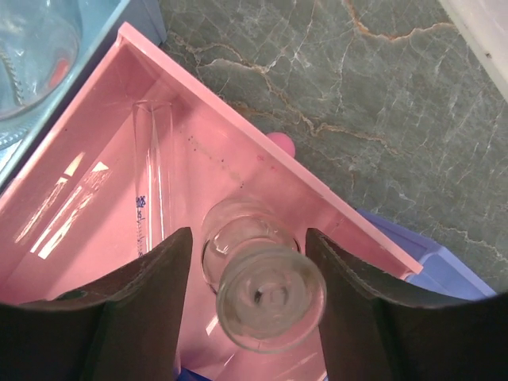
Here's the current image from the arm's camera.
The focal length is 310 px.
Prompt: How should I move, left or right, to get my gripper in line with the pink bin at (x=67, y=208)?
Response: left

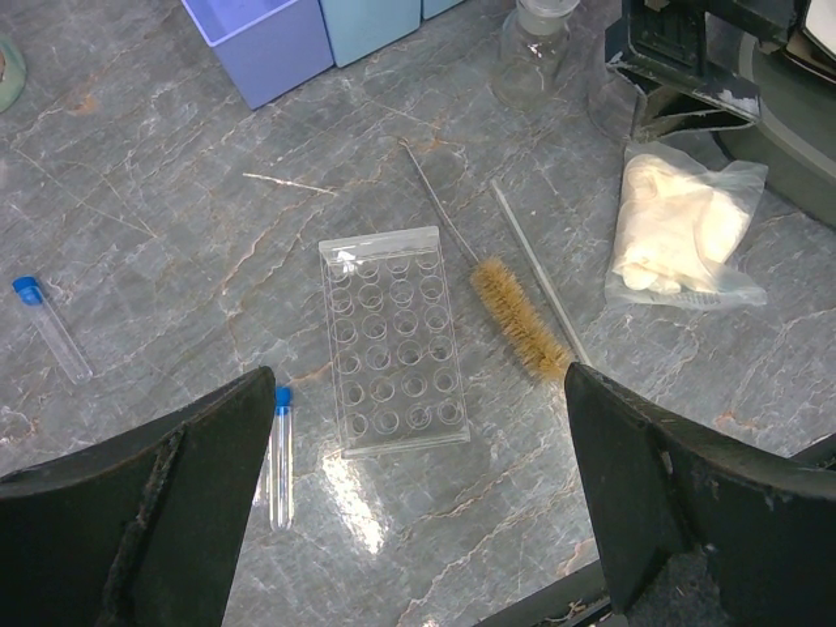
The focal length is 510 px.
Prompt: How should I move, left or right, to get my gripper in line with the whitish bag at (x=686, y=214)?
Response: right

